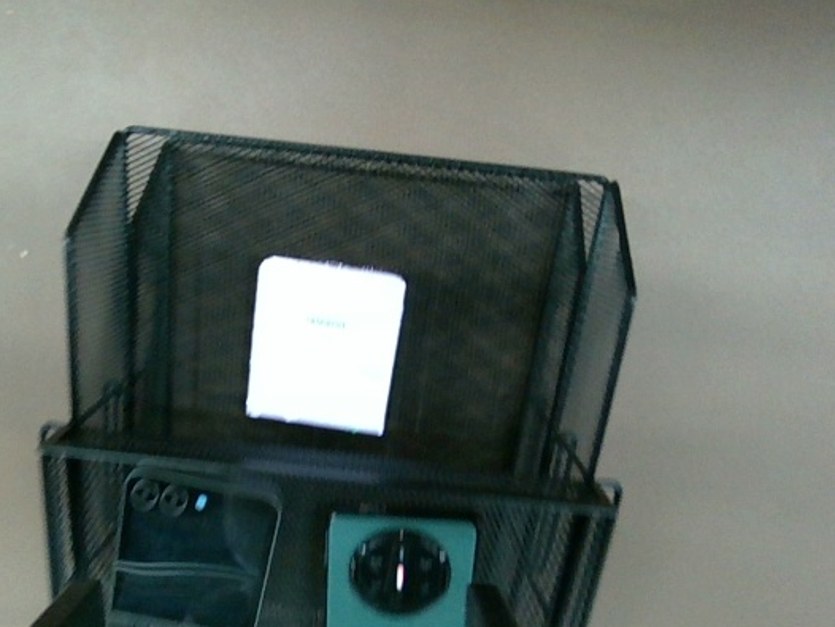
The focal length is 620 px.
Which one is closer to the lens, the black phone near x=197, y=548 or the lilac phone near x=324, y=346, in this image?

the black phone

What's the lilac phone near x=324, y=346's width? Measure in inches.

3.7 inches

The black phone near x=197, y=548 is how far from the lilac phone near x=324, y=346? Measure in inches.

6.2 inches

